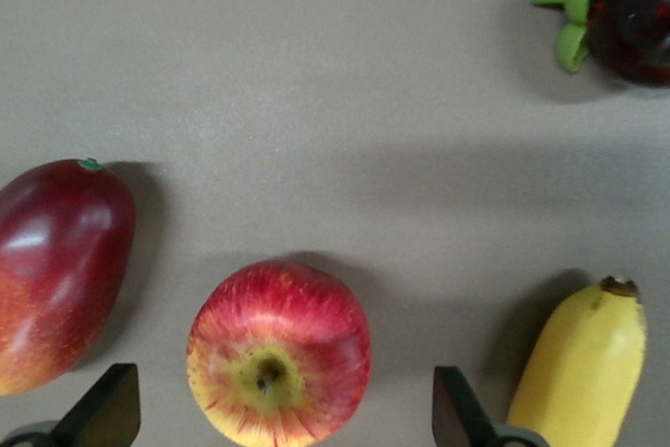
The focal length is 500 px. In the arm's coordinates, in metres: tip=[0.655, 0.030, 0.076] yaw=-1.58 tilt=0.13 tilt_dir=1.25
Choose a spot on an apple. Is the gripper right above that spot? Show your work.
Apple: at (278, 356)
Spot straight below the gripper: (294, 374)
Error right in the picture ≈ -0.005 m
Error up in the picture ≈ 0.007 m
Picture right, in the arm's axes = (cos(yaw), sin(yaw)) = (cos(-1.58), sin(-1.58)) = (-0.009, -1.000)
Picture up, in the arm's axes = (-sin(yaw), cos(yaw)) = (1.000, -0.009)
Move = error right × picture right + error up × picture up = -0.005 × (-0.009, -1.000) + 0.007 × (1.000, -0.009) = (0.007, 0.005) m
Target = tip + move = (0.655, 0.030) + (0.007, 0.005) = (0.662, 0.035) m
Distance to move = √(0.007² + 0.005²) = 0.009 m
Lined up (within 0.02 m)? 0.009 < 0.02, so yes
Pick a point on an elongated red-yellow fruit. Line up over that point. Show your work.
Elongated red-yellow fruit: at (38, 275)
Spot straight below the gripper: (294, 374)
Error right in the picture ≈ -0.104 m
Error up in the picture ≈ 0.035 m
Picture right, in the arm's axes = (cos(yaw), sin(yaw)) = (cos(-1.58), sin(-1.58)) = (-0.009, -1.000)
Picture up, in the arm's axes = (-sin(yaw), cos(yaw)) = (1.000, -0.009)
Move = error right × picture right + error up × picture up = -0.104 × (-0.009, -1.000) + 0.035 × (1.000, -0.009) = (0.036, 0.104) m
Target = tip + move = (0.655, 0.030) + (0.036, 0.104) = (0.691, 0.134) m
Distance to move = √(0.036² + 0.104²) = 0.110 m
Lined up before moving (within 0.02 m)? 0.110 ≥ 0.02, so no
